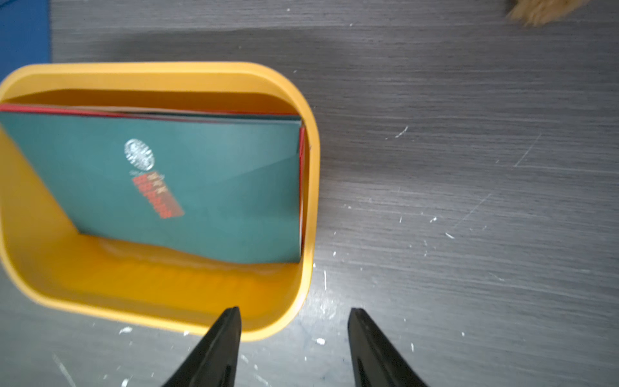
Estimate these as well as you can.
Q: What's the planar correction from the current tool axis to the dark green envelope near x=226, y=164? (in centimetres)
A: left 4.8 centimetres / up 4.2 centimetres
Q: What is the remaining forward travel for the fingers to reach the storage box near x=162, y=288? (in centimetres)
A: 6.6 centimetres
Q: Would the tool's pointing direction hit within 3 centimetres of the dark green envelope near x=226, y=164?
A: nope
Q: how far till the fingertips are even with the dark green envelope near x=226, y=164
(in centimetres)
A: 6.7 centimetres
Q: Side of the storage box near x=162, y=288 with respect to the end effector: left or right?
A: left
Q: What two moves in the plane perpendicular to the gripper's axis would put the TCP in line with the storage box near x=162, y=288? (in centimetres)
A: left 11.7 centimetres / down 5.9 centimetres
